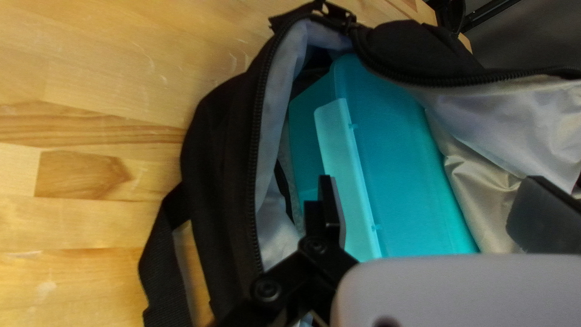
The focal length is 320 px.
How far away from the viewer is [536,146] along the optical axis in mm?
195

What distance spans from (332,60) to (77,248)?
0.652 ft

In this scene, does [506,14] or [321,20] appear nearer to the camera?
[321,20]

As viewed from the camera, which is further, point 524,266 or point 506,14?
point 506,14

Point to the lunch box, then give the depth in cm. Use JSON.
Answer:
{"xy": [400, 163], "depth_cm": 21.4}

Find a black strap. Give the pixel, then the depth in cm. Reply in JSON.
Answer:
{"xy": [166, 260], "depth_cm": 18.3}

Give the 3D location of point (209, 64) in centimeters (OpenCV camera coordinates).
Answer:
(-6.6, -8.8, 26.4)

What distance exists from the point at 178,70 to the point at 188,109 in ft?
0.106

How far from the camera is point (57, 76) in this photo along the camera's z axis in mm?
192

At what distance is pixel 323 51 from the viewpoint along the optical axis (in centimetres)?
21.9

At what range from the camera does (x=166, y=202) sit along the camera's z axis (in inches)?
8.17

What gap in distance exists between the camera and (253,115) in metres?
0.157

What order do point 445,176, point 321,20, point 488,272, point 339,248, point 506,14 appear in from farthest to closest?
1. point 506,14
2. point 445,176
3. point 321,20
4. point 339,248
5. point 488,272

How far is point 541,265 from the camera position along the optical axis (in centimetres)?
7.8

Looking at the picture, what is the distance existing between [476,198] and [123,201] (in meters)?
0.251

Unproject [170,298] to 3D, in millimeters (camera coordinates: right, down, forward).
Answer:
(-67, 73, 180)

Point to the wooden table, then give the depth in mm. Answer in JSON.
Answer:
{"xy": [90, 224], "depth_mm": 184}

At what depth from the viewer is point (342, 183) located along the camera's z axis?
7.75 inches

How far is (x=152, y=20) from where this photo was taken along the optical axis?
0.241 meters

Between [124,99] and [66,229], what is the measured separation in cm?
8.9
